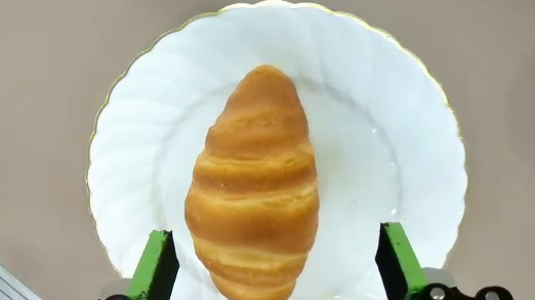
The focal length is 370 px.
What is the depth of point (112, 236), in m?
0.21
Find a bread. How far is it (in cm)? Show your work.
Pixel: (251, 187)
Edges: (193, 175), (318, 207)
Span in the image = sqrt((318 - 193)^2 + (207 - 175)^2) = 129 px
Physical span: about 6.4 cm
Distance = focal length * physical span / span in the image = 370 * 6.4 / 129 = 18.4 cm
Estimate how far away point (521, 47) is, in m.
0.18
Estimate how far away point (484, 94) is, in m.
0.19
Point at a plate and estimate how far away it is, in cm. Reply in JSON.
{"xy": [397, 113], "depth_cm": 18.5}
